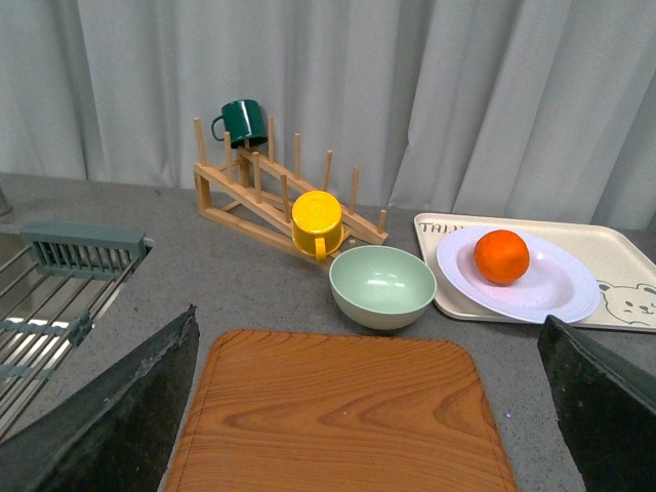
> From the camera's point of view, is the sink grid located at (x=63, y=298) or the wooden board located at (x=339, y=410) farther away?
sink grid
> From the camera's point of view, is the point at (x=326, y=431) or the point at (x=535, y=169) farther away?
point at (x=535, y=169)
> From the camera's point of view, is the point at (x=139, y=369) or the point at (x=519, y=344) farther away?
point at (x=519, y=344)
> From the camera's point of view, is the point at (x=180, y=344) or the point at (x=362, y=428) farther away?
point at (x=362, y=428)
